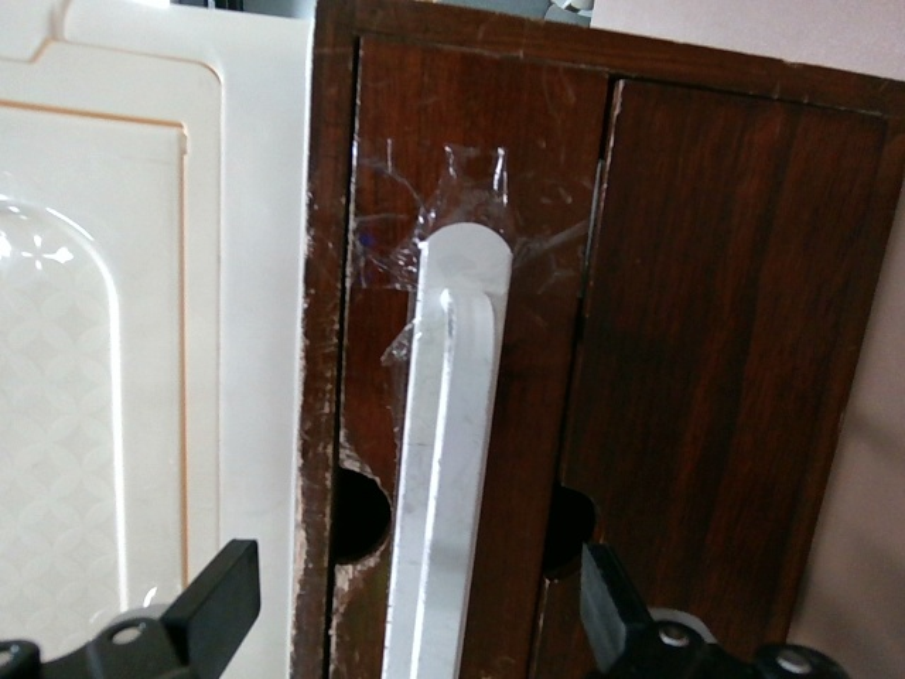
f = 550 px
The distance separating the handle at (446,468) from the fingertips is 2 cm.
